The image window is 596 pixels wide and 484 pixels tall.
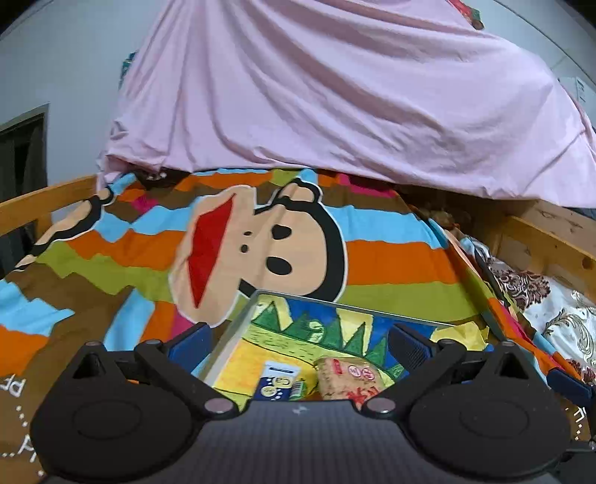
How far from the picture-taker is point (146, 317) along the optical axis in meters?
0.316

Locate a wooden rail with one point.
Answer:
[34,205]

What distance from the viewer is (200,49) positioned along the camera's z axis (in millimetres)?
619

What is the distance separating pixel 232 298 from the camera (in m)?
0.388

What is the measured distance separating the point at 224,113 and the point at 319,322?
1.929ft

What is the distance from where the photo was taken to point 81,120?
76.5 cm

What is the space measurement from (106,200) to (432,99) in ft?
2.604

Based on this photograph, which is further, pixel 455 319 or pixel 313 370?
pixel 455 319

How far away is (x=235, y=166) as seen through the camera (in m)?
0.615

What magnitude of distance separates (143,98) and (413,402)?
0.847 meters

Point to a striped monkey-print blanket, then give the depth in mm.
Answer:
[391,261], 473 mm

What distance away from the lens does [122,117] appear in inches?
22.20

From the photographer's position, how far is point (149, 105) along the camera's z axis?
1.934 feet

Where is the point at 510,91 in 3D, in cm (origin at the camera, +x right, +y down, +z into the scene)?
(51.7, -41.2, 43.4)

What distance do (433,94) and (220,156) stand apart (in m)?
0.533

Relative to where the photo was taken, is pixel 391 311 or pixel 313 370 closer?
pixel 313 370

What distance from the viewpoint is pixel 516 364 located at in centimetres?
6.8

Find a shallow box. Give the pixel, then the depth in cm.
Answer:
(241, 318), 35.9 cm

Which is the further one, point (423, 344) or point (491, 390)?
point (423, 344)

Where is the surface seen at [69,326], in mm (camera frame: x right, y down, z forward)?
(-266, 78, 228)

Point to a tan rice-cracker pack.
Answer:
[345,378]
